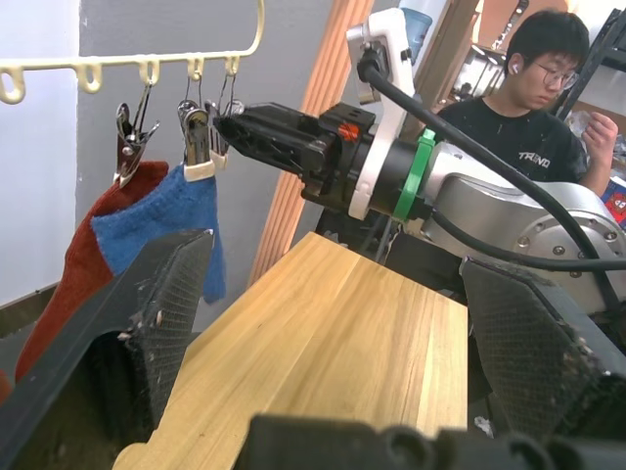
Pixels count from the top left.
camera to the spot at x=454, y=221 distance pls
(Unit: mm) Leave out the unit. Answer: 232
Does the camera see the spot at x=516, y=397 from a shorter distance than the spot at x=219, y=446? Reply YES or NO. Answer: YES
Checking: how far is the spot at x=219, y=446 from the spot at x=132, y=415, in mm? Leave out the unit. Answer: 300
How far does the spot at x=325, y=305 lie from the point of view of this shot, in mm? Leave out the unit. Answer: 539
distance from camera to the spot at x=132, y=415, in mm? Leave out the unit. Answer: 68
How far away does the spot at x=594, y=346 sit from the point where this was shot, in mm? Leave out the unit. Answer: 65
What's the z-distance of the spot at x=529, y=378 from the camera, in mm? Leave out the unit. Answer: 76
